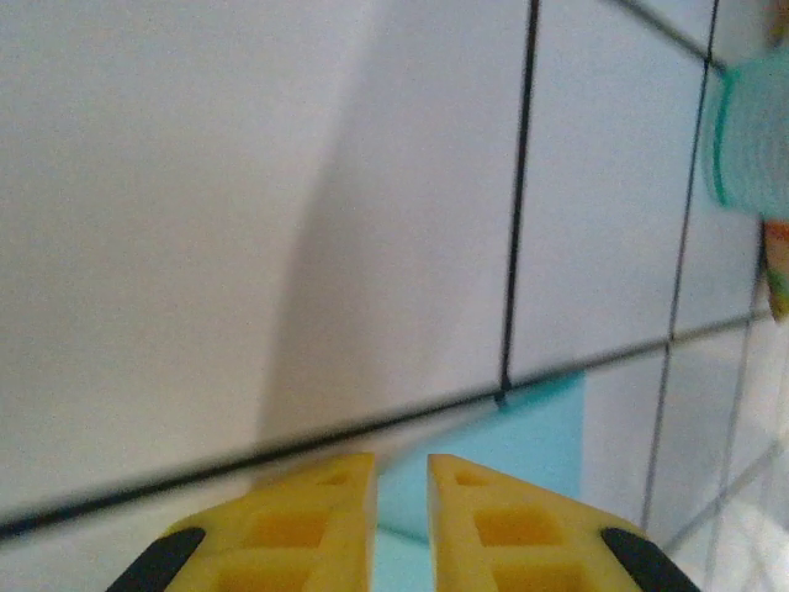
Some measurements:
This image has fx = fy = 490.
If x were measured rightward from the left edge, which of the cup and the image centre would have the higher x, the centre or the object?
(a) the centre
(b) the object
b
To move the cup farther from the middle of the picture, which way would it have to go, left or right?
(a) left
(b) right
b
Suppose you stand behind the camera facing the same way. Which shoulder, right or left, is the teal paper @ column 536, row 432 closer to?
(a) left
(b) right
b
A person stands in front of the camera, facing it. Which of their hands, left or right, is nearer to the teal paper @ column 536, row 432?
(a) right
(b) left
b
